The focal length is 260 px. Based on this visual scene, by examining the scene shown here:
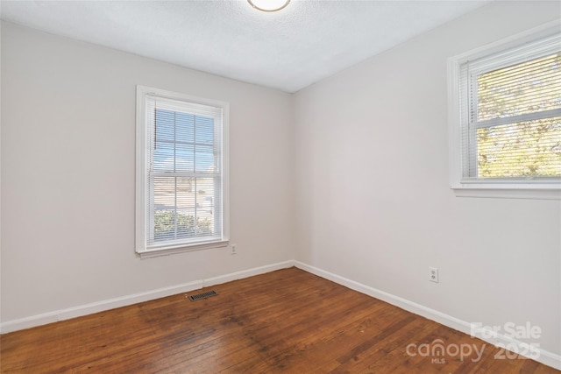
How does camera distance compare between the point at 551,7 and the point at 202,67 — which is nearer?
the point at 551,7

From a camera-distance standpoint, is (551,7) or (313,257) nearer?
(551,7)

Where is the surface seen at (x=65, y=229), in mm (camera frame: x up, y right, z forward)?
(-394, -1973, 2406)

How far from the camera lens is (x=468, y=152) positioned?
2156 millimetres

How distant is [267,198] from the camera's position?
12.2 ft

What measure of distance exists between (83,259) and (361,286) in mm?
2848

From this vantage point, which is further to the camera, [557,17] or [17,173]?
[17,173]

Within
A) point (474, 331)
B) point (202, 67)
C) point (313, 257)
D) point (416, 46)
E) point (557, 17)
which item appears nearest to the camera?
point (557, 17)

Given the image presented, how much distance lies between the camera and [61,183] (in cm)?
239

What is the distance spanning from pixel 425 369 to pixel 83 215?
306 cm

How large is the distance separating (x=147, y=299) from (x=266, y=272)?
149 centimetres

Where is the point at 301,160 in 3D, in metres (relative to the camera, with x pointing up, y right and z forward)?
(0.38, 0.30, 3.84)

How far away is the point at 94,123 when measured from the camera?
8.34 feet

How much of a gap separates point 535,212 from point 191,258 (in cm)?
314

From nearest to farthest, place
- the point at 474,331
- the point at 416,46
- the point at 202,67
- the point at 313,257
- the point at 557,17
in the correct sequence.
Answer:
the point at 557,17, the point at 474,331, the point at 416,46, the point at 202,67, the point at 313,257

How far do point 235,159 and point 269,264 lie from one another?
1545 mm

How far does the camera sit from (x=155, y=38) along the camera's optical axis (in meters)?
2.46

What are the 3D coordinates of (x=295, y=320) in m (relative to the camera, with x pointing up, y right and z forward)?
(-1.21, 0.14, 2.38)

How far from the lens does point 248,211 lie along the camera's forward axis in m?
3.54

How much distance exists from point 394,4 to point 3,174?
3.43 m

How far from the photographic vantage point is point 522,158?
74.4 inches

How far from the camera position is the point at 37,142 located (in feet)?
7.54

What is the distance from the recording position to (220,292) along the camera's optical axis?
9.84 feet
